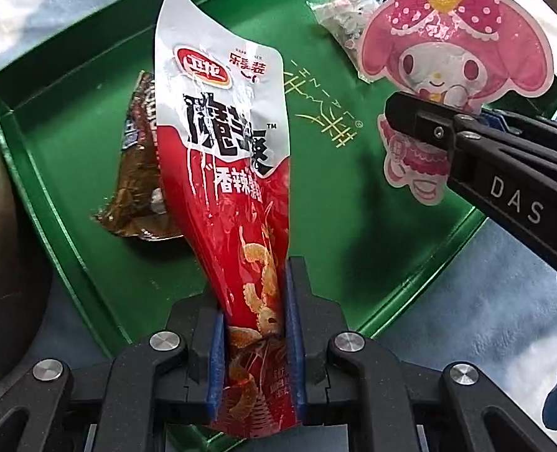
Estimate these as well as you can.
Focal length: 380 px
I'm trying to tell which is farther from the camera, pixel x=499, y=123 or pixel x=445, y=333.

pixel x=445, y=333

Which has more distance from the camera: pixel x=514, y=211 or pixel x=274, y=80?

pixel x=274, y=80

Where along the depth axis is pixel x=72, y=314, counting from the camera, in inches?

~6.1 inches

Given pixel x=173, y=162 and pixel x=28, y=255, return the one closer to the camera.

pixel x=173, y=162

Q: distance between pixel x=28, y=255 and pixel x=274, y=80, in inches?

~5.1 inches

